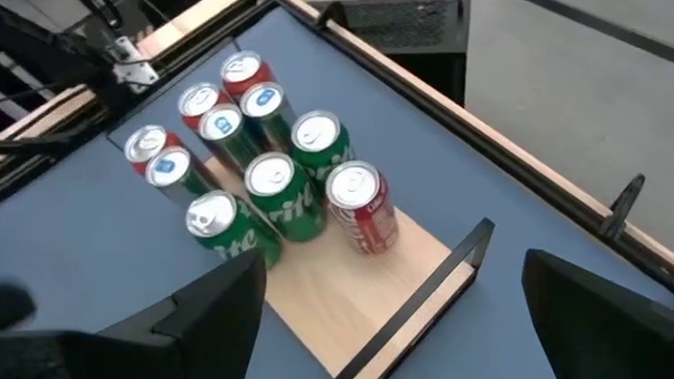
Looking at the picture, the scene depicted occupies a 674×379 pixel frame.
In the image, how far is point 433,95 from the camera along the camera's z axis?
2.032 feet

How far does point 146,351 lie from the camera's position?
0.06 metres

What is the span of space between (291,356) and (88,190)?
47.8 centimetres

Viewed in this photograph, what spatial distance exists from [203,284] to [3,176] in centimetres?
90.1

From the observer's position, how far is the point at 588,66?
5.291 ft

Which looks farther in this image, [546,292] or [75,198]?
[75,198]

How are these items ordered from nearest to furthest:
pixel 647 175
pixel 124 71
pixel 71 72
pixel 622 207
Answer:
pixel 622 207 < pixel 71 72 < pixel 124 71 < pixel 647 175

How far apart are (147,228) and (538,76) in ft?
5.38

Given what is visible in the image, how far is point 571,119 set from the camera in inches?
59.49

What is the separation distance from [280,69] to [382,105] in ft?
0.73

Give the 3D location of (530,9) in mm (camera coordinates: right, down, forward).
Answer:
(933, -871, 1857)

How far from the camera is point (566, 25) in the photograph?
69.01 inches

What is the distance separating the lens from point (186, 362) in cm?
6.9

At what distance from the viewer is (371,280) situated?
46.4cm

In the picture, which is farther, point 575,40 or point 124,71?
point 575,40

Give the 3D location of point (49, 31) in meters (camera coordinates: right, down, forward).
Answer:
(-0.438, -0.242, 0.634)

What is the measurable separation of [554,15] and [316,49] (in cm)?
159.1

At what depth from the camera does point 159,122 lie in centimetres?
75.5

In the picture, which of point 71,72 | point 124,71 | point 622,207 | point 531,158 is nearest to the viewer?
point 622,207

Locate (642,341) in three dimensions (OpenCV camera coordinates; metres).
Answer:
(0.050, 0.025, 0.060)

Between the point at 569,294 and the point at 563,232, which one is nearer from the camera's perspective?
the point at 569,294

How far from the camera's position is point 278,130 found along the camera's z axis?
0.48 m

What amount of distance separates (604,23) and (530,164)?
1.68 meters
